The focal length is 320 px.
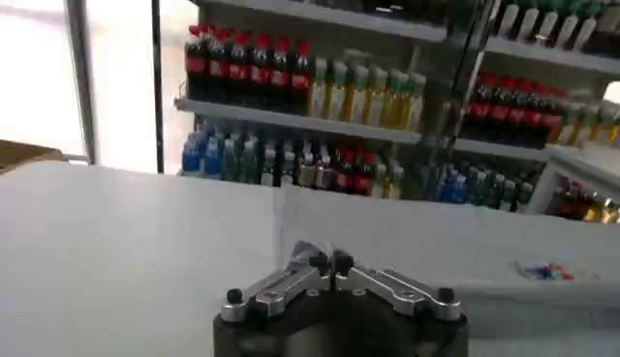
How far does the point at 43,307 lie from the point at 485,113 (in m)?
1.334

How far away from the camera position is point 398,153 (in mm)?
1373

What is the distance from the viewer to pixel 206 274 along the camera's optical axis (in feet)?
0.857

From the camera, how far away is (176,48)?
59.61 inches

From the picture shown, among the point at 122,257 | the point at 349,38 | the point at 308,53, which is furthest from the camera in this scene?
the point at 349,38

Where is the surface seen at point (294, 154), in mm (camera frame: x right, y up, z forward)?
(-64, 106, 1219)

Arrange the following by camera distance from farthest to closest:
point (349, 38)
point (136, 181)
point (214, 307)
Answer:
point (349, 38) → point (136, 181) → point (214, 307)

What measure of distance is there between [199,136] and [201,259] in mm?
1062

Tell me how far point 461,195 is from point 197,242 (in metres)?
1.221

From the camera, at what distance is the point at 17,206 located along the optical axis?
0.996 ft

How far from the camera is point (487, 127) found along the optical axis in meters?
1.232

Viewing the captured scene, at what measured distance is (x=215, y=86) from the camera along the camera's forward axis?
3.657 ft

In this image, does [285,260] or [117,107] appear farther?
[117,107]

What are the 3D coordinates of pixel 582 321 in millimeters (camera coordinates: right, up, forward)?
(235, -120, 274)

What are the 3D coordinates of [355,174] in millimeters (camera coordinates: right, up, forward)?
(171, 33, 1243)

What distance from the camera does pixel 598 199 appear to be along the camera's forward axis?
135.9 cm

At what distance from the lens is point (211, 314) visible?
0.741 ft

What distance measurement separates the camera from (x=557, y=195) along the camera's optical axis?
52.60 inches

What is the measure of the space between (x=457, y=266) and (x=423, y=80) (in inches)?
37.98

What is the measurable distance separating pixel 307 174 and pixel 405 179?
399mm

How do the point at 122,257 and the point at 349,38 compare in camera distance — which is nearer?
the point at 122,257

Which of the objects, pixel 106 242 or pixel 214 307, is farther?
pixel 106 242

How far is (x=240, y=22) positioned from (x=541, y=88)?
124.0 cm
